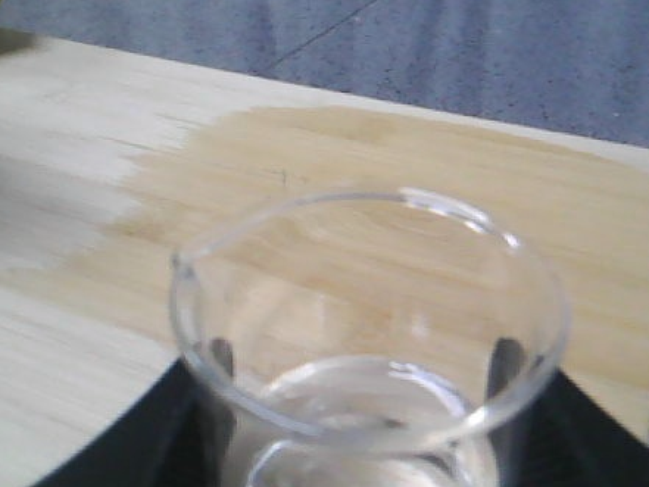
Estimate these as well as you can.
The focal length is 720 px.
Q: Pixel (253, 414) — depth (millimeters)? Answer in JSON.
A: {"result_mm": 87}
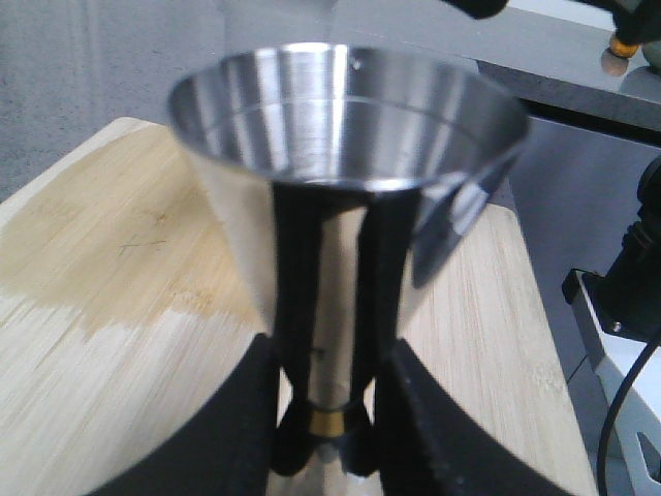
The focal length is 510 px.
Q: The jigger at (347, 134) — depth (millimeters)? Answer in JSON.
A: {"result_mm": 125}
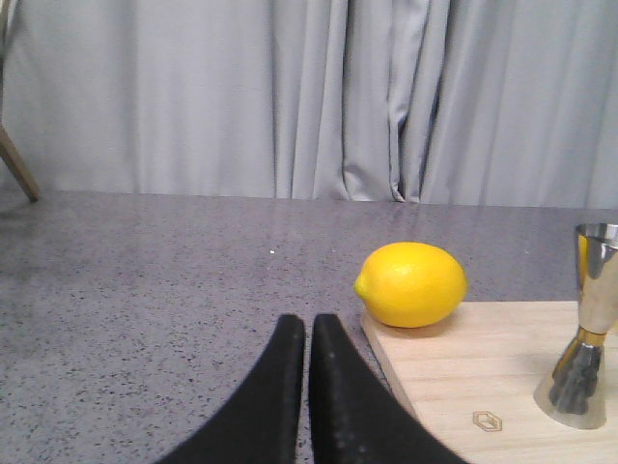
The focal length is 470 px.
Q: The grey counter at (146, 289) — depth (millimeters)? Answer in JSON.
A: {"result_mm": 436}
